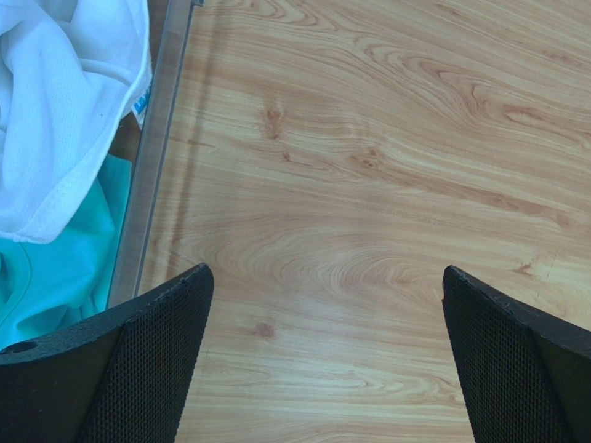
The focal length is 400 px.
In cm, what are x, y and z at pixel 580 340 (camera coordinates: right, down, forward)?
(5.9, 2.5, 7.7)

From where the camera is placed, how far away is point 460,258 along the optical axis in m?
0.365

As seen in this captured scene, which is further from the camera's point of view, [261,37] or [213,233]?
[261,37]

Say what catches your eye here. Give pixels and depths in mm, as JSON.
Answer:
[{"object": "bin", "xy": [149, 164], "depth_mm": 223}, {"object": "white shirt", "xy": [21, 101], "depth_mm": 197}]

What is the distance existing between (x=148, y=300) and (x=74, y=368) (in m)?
0.038

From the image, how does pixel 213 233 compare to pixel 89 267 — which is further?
pixel 213 233

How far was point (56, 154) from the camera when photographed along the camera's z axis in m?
0.205

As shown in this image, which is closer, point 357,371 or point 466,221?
point 357,371

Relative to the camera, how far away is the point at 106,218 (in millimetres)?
247

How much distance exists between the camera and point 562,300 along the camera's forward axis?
1.276 ft

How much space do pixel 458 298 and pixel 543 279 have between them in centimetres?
32.9

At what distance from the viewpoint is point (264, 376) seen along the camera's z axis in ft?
1.035

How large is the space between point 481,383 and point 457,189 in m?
0.292

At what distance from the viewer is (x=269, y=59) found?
1.104 ft

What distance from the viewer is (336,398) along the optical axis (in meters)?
0.327

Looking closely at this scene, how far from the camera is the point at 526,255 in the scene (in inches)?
15.08

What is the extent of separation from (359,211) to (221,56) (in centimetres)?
17.0

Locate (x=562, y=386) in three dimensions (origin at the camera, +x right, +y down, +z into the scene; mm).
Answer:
(49, 30, 69)
